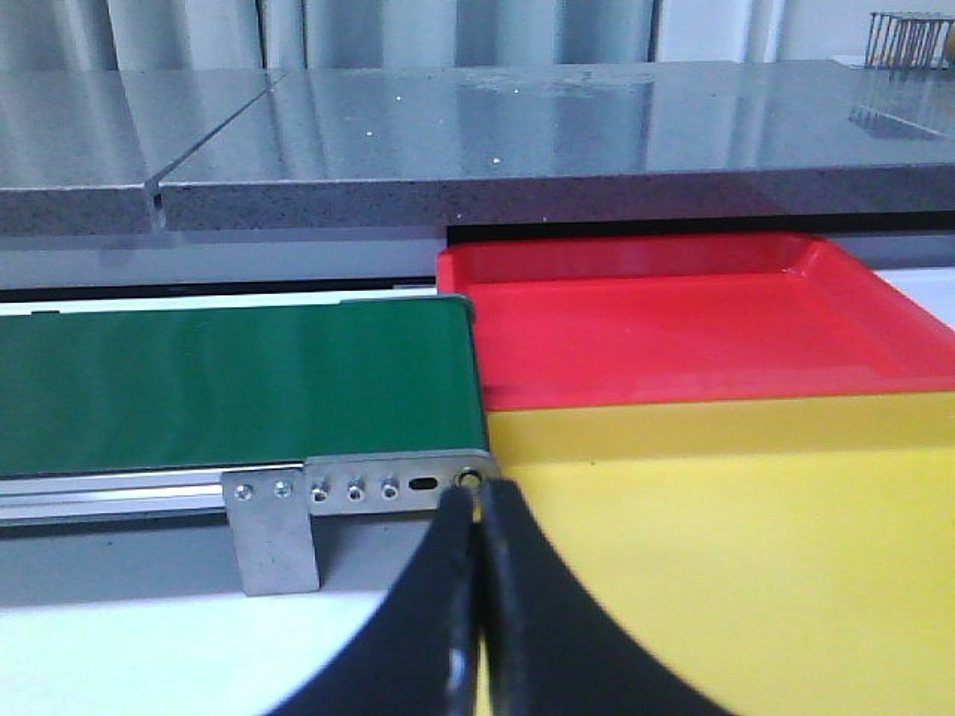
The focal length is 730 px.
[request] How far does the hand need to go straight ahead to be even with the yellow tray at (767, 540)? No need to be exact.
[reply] 20 centimetres
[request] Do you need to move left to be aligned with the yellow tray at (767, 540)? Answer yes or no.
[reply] no
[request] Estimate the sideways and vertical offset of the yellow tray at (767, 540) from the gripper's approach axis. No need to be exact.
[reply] right: 14 centimetres, down: 14 centimetres
